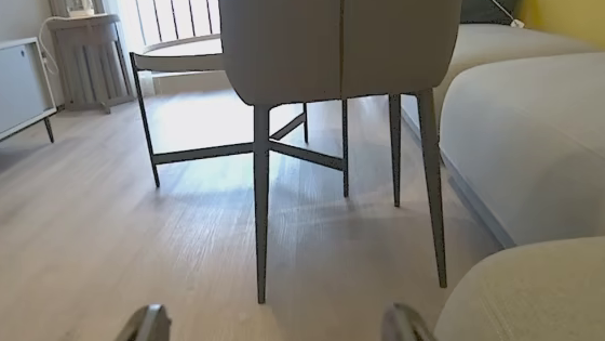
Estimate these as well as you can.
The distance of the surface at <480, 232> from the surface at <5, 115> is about 2.08 meters.
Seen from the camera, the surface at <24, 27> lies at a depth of 3.32 meters.
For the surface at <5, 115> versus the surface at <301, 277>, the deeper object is the surface at <5, 115>.
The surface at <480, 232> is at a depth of 1.31 meters.
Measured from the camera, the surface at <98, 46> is 3.53 meters away.
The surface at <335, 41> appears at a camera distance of 0.94 meters.
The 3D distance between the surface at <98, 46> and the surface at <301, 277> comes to 2.90 meters.
